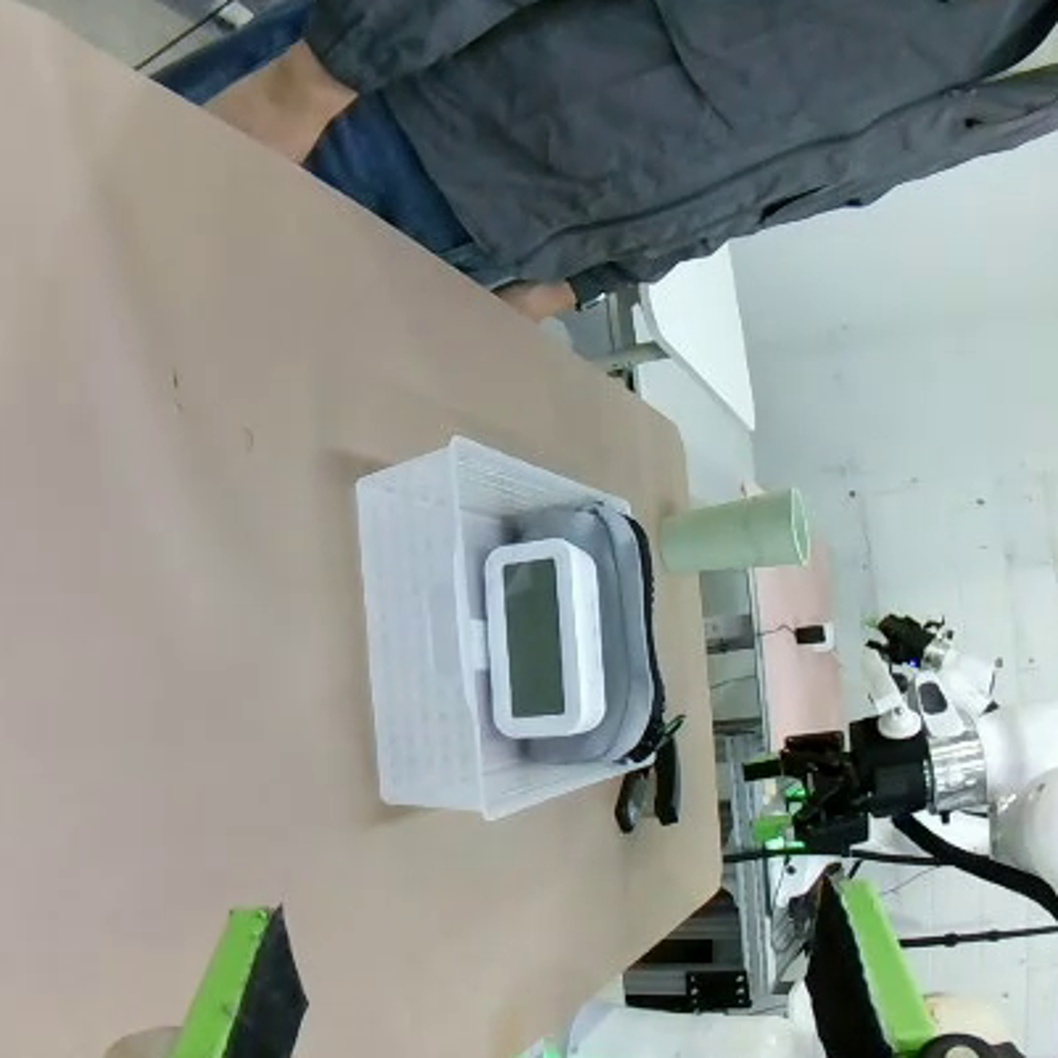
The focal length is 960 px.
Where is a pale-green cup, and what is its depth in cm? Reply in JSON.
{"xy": [737, 534], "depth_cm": 101.7}
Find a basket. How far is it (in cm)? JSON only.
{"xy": [423, 645], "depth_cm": 53.0}
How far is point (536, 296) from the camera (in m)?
0.854
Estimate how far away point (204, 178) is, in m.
0.461
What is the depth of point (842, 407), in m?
3.294
